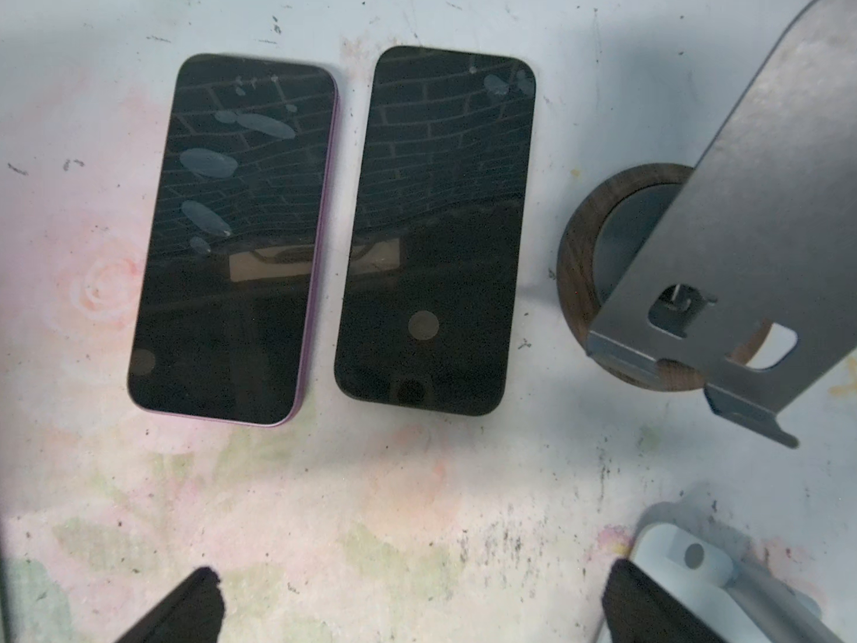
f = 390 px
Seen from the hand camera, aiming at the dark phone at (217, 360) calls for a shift up.
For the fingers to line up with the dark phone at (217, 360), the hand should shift 8 cm left.
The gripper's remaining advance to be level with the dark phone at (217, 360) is 8 cm.
